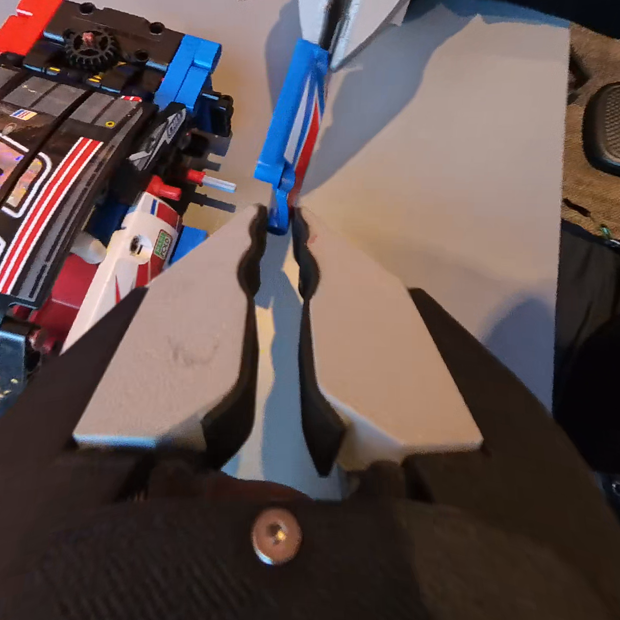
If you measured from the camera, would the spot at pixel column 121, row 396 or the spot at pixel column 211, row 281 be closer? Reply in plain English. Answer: The nearer to the camera, of the spot at pixel column 121, row 396 and the spot at pixel column 211, row 281, is the spot at pixel column 121, row 396.
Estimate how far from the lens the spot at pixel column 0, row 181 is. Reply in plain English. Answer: From where the picture was taken, the spot at pixel column 0, row 181 is about 11.5 cm away.
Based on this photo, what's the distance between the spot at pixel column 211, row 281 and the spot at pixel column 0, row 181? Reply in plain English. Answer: Straight-line distance, the spot at pixel column 211, row 281 to the spot at pixel column 0, row 181: 8.1 cm.
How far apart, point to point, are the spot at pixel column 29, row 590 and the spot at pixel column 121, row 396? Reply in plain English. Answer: The actual distance between the spot at pixel column 29, row 590 and the spot at pixel column 121, row 396 is close to 2.8 cm.
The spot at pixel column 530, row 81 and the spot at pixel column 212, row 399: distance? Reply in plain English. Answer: Measured point to point, the spot at pixel column 530, row 81 and the spot at pixel column 212, row 399 are 27.2 cm apart.
